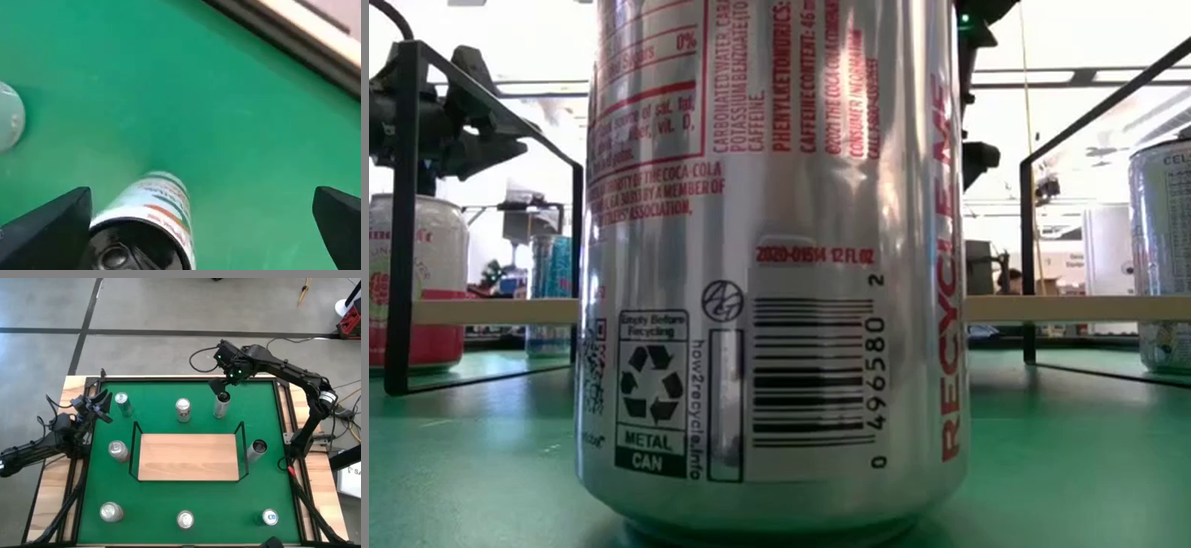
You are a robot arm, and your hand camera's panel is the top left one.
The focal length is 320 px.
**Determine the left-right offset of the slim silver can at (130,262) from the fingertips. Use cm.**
left by 2.9

